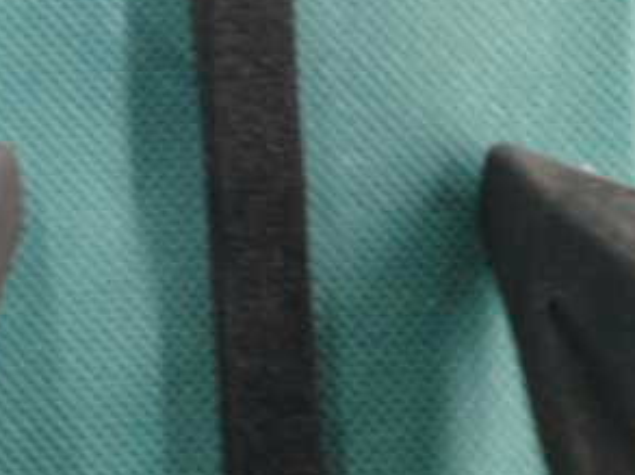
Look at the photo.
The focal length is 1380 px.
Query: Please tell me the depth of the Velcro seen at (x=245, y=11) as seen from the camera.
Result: 14.9 cm.
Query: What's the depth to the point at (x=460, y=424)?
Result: 15.8 cm.
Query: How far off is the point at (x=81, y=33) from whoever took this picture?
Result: 15.4 cm.
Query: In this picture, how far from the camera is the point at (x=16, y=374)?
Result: 15.0 cm.
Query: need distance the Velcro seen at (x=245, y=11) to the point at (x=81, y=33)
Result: 2.0 cm.
